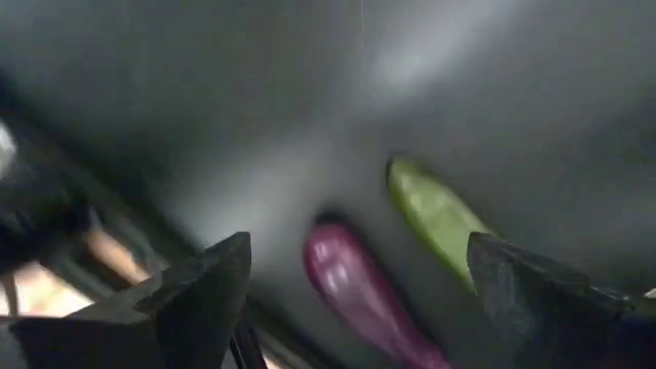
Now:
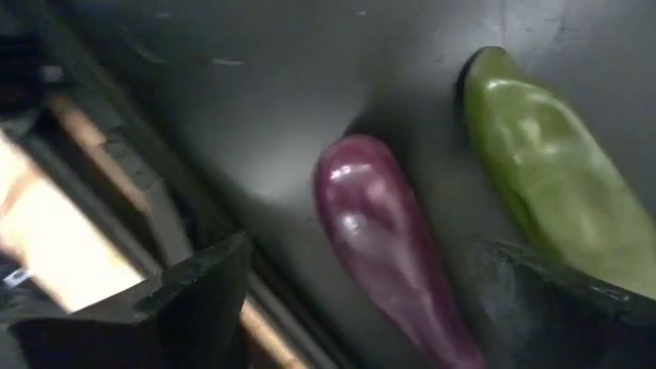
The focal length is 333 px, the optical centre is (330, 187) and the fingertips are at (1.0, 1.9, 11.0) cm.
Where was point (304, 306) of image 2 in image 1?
[301, 344]
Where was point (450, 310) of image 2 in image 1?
[412, 328]
